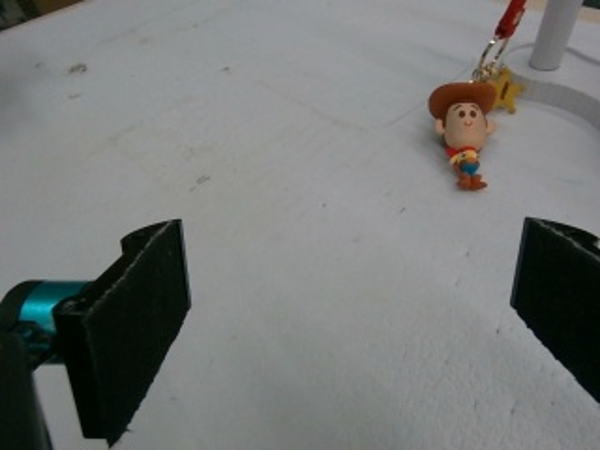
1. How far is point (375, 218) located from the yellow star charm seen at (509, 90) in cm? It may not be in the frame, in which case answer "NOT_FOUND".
~13.6 centimetres
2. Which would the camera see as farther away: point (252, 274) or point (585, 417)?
Point (252, 274) is the more distant one.
